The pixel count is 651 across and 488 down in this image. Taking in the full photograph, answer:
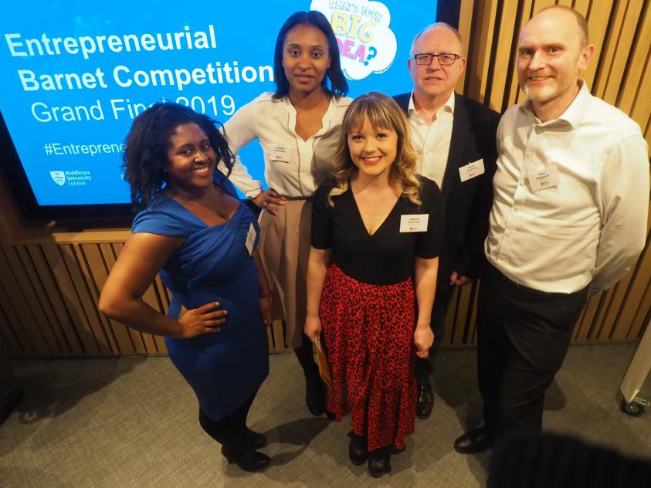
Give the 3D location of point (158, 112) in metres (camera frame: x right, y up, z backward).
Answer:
(-0.55, 0.43, -1.33)

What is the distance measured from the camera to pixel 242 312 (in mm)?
1640

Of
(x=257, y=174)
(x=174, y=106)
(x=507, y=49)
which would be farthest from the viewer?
(x=257, y=174)

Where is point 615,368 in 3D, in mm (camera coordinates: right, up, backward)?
(1905, -818, -2676)

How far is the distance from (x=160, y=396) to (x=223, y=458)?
2.22 ft

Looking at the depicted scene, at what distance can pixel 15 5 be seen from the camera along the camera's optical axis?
6.55 ft

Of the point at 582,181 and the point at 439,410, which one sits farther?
the point at 439,410

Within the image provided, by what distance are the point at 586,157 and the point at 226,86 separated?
171 centimetres

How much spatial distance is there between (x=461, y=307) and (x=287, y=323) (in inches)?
47.8

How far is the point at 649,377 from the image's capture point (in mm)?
2611

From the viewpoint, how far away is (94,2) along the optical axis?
6.51 feet

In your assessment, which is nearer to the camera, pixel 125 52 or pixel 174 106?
pixel 174 106

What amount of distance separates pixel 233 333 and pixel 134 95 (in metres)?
1.44

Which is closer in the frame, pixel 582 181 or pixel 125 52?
pixel 582 181

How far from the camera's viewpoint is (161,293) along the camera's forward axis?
2.67 metres

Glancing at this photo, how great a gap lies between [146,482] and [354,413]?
1.18 m

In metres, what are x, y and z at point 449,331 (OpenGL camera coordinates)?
(0.87, -0.61, -2.84)

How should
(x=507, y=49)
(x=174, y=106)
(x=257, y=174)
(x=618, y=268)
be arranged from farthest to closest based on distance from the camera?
(x=257, y=174), (x=507, y=49), (x=618, y=268), (x=174, y=106)

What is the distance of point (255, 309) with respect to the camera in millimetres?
1728

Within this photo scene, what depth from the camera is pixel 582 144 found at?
4.69 ft

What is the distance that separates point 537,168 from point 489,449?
1.55m

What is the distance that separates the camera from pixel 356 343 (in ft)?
5.71

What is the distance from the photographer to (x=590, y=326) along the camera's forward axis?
2.83 metres
